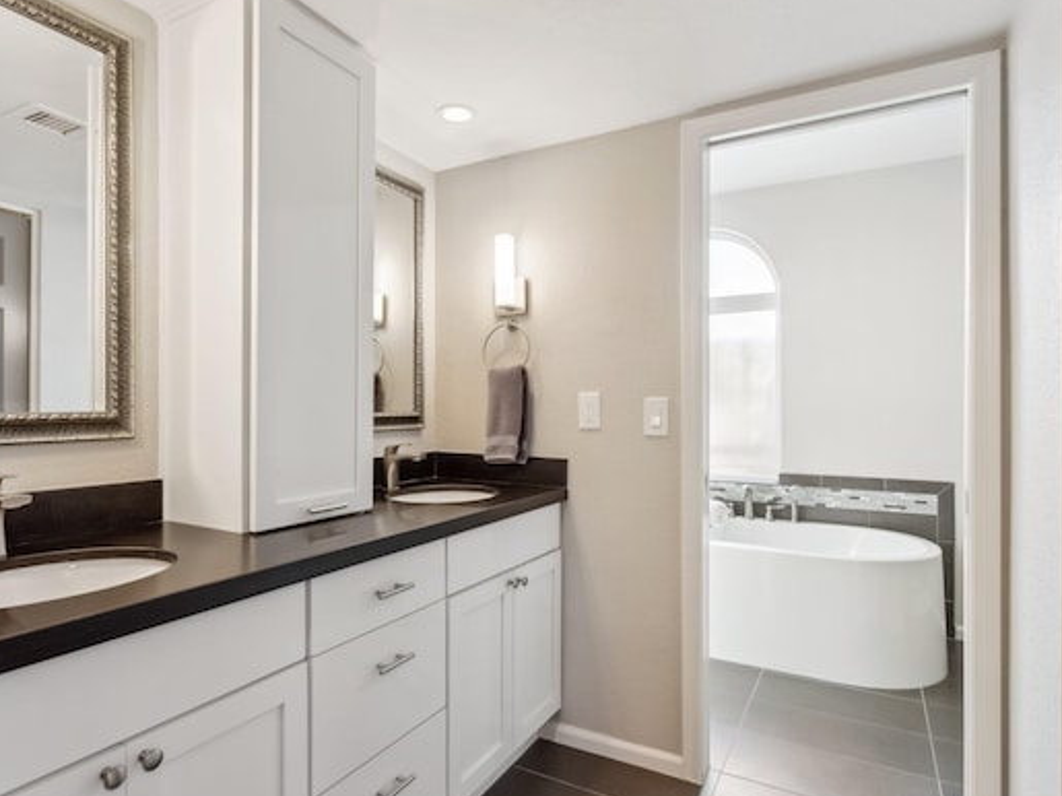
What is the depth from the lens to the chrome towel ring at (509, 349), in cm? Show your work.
Opposite edges: (482, 345), (533, 345)
Real span across the line of sight ≈ 19.1 cm
Span in the image = 533 - 482 = 51 px
Focal length ≈ 610 px
Distance = focal length * real span / span in the image = 610 * 19.1 / 51 = 228.5 cm
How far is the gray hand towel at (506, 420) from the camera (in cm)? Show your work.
Opposite edges: (510, 366), (505, 463)
Real span across the line of sight ≈ 36.2 cm
Span in the image = sqrt((510 - 505)^2 + (463 - 366)^2) = 97 px
Distance = focal length * real span / span in the image = 610 * 36.2 / 97 = 227.6 cm
